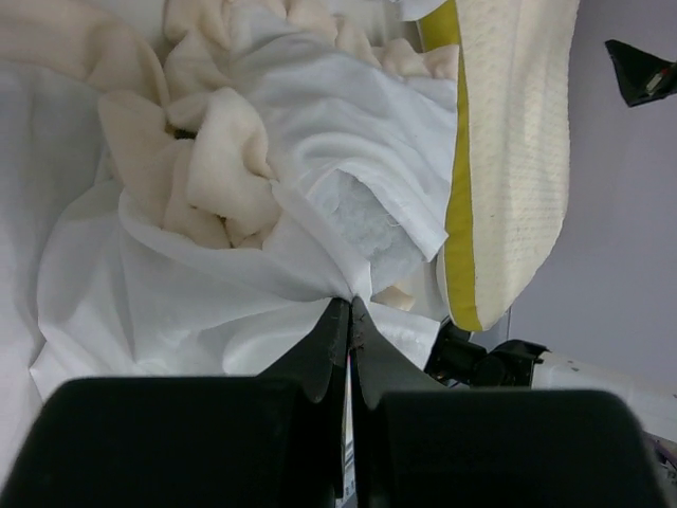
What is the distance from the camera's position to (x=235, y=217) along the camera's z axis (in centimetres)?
17.4

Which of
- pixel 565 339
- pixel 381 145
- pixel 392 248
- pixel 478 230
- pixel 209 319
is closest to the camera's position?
pixel 209 319

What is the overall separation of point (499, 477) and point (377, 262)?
29.3cm

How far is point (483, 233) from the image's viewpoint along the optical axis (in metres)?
0.485

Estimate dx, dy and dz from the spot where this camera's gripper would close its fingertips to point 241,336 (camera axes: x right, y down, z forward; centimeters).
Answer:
(-4.2, 1.4, 1.7)

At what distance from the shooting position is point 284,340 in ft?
0.541

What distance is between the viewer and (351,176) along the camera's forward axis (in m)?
0.262

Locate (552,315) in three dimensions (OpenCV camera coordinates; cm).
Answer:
(42.7, 12.5, 84.0)

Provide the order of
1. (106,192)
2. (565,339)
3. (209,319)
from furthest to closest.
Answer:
(565,339) > (106,192) > (209,319)

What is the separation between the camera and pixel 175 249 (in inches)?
6.43

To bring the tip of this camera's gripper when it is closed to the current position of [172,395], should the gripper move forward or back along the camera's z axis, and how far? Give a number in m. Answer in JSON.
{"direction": "back", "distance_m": 0.115}

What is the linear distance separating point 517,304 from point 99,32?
870 mm

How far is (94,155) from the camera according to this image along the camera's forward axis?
21.8 centimetres

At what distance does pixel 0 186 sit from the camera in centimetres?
18.6

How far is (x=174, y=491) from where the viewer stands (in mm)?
30

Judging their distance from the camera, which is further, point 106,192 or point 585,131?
point 585,131

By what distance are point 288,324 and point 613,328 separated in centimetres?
81.1

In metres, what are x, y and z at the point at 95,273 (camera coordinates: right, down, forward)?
(-0.116, 0.009, 0.192)

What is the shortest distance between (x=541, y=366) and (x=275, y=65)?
0.490 m

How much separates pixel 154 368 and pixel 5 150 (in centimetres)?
12.2

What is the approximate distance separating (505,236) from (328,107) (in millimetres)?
346

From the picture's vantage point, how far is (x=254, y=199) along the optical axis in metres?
0.174

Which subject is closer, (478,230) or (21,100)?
(21,100)

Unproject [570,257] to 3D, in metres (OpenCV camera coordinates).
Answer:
(0.425, 0.006, 0.769)

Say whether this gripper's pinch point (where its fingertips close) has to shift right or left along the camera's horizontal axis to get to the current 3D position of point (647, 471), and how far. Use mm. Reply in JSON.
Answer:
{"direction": "right", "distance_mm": 21}

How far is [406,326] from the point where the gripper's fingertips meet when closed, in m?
0.199
